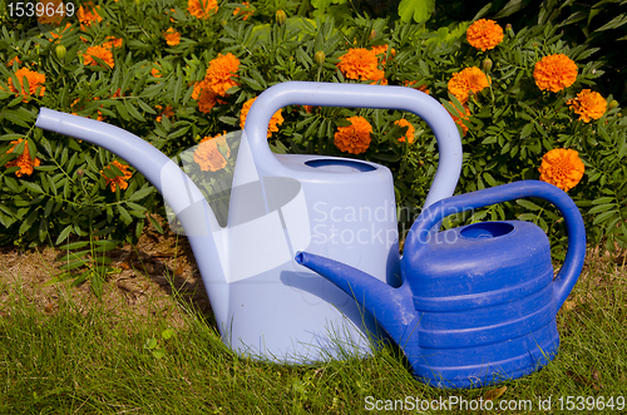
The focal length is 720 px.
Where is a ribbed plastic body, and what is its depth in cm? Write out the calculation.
Pixel: (484, 304)
Opposite edges: (460, 386), (508, 221)
Span in pixels = sqrt((508 - 460)^2 + (386 - 221)^2) = 172 px
Actual span: about 18.9 cm
Depth = focal length * actual span / span in pixels = 720 * 18.9 / 172 = 79.1 cm
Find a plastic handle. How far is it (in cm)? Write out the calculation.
Pixel: (360, 99)
Opposite edges: (255, 102), (460, 139)
Span in pixels = sqrt((460 - 255)^2 + (139 - 102)^2) = 208 px
Actual span: about 23.4 cm
Depth = focal length * actual span / span in pixels = 720 * 23.4 / 208 = 81.0 cm
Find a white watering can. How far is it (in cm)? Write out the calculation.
Pixel: (289, 221)
Opposite edges: (36, 123), (450, 194)
Span in pixels = sqrt((450 - 36)^2 + (194 - 123)^2) = 420 px
Actual span: about 48.0 cm
Depth = focal length * actual span / span in pixels = 720 * 48.0 / 420 = 82.3 cm
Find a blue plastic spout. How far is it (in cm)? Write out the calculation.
Pixel: (373, 299)
Opposite edges: (299, 252), (416, 332)
Span in pixels = sqrt((416 - 299)^2 + (332 - 252)^2) = 142 px
Actual span: about 15.8 cm
Depth = focal length * actual span / span in pixels = 720 * 15.8 / 142 = 80.1 cm
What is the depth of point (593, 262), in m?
1.092
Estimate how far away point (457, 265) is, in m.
0.775
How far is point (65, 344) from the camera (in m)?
0.895
